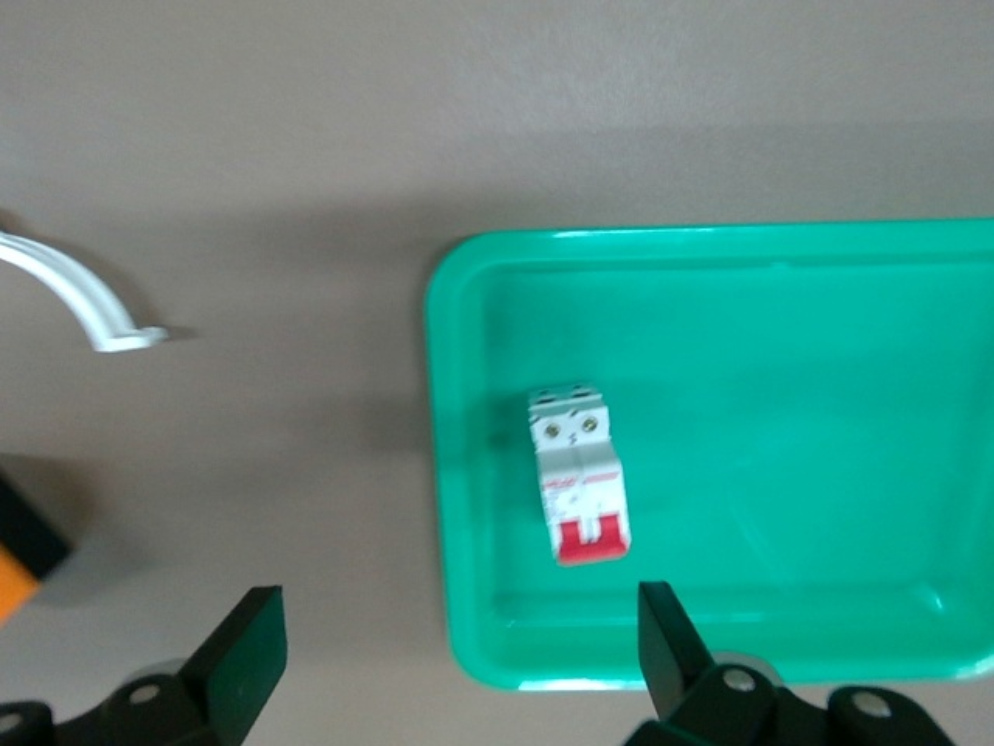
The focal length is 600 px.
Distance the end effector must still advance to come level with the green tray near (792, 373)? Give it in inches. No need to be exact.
It's 6 in.
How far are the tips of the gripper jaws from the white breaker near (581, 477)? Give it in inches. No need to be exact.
Roughly 4 in.
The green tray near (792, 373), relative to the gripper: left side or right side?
It's right for the green tray near (792, 373).
